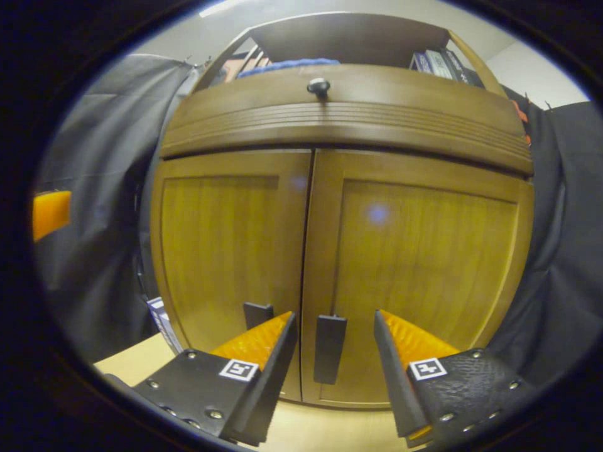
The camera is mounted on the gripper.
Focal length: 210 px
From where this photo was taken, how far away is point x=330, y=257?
About 19.4cm.
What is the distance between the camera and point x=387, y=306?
About 18.6cm.
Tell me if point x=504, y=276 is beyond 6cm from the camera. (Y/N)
Y.
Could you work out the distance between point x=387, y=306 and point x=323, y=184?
About 15.9cm.
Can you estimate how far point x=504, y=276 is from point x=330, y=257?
About 22.0cm.
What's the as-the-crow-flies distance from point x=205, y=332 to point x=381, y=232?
About 32.6cm.
